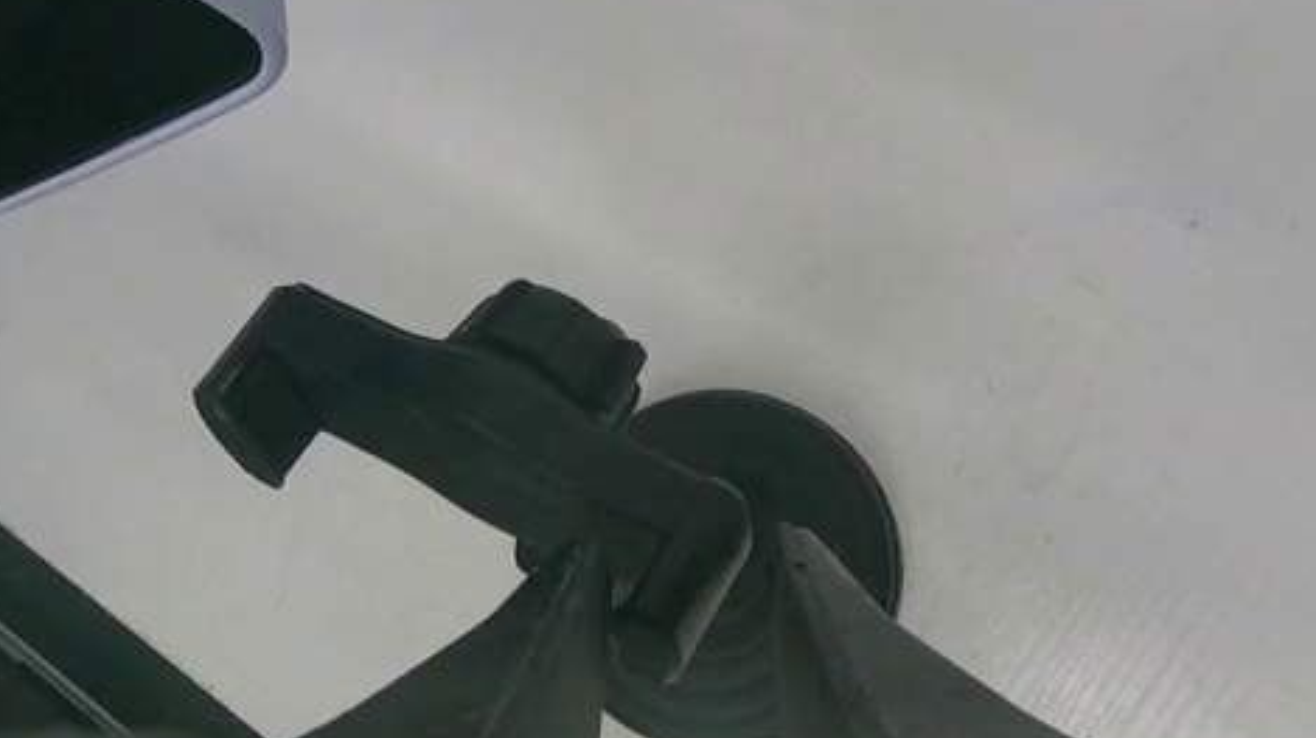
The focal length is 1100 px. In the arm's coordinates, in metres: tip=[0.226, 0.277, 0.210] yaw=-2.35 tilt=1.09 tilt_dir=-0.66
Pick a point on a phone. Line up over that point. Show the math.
Phone: at (26, 15)
Where the gripper would land: (689, 553)
Error right in the picture ≈ -0.063 m
Error up in the picture ≈ 0.056 m
Picture right, in the arm's axes = (cos(yaw), sin(yaw)) = (cos(-2.35), sin(-2.35)) = (-0.703, -0.711)
Picture up, in the arm's axes = (-sin(yaw), cos(yaw)) = (0.711, -0.703)
Move = error right × picture right + error up × picture up = -0.063 × (-0.703, -0.711) + 0.056 × (0.711, -0.703) = (0.084, 0.005) m
New position = tip + move = (0.226, 0.277) + (0.084, 0.005) = (0.310, 0.282) m
Distance to move = √(0.084² + 0.005²) = 0.084 m
Already lined up (within 0.02 m)? 0.084 ≥ 0.02, so no
